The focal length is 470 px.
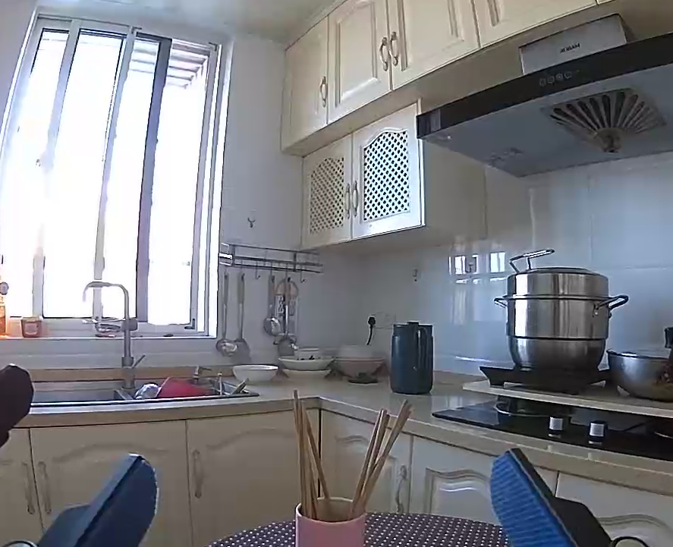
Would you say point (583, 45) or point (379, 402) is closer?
point (583, 45)

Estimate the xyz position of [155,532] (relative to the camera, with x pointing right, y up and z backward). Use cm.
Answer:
(-49.9, -70.0, -107.4)

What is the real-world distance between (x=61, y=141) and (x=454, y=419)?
175.6 centimetres

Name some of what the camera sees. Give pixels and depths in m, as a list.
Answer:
- lidded wok [672, 374]: 0.723 m

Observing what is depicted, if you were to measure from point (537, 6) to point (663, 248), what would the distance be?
749 millimetres

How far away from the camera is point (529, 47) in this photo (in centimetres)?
108.7

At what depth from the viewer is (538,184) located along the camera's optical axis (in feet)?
4.874

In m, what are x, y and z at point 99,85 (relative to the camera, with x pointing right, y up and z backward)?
(-1.000, 0.840, -1.722)

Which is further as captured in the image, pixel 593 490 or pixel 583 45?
pixel 583 45

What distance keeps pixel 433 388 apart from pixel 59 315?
143.3 cm

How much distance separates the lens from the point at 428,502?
1.023 metres

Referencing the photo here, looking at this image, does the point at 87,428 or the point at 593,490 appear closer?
the point at 593,490

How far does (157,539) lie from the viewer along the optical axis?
3.516 feet

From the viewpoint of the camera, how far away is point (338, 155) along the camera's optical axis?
1912mm

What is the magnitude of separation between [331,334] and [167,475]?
113.3 centimetres

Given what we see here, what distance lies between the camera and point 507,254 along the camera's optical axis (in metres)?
1.591

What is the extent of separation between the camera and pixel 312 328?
2089 mm

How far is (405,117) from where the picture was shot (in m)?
1.578
